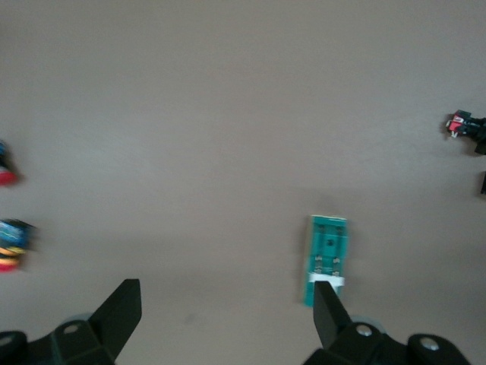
* **the load switch located at (328, 255) distance (gripper tips) (cm):** 23.3
